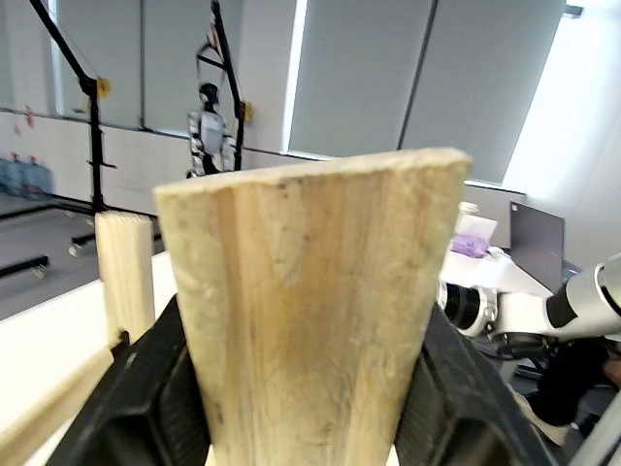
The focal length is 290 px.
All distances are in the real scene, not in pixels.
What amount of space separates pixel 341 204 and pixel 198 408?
5.2 cm

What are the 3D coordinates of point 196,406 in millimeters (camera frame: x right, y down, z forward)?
(-24, 32, 62)

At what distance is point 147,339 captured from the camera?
0.063 m

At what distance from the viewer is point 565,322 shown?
13.12 inches

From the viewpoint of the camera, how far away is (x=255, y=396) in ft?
0.210

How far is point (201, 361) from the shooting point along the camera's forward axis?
0.060 m

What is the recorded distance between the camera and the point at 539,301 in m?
0.368

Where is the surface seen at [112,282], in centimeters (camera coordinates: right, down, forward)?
(-17.6, 2.5, 26.3)

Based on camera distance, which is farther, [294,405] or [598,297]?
[598,297]

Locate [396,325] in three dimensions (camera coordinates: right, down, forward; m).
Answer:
(0.017, 0.014, 0.058)

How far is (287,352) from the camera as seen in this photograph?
6.1 cm

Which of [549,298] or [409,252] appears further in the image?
[549,298]

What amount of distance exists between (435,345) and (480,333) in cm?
39.6

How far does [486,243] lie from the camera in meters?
1.026

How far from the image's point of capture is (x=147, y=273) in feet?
0.896

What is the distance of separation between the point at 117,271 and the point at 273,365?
0.257 meters

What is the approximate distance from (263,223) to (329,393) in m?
0.039

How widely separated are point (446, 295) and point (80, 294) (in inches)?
23.47

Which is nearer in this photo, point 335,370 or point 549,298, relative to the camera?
point 335,370

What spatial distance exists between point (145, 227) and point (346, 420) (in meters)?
0.264

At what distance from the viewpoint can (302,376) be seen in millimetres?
63
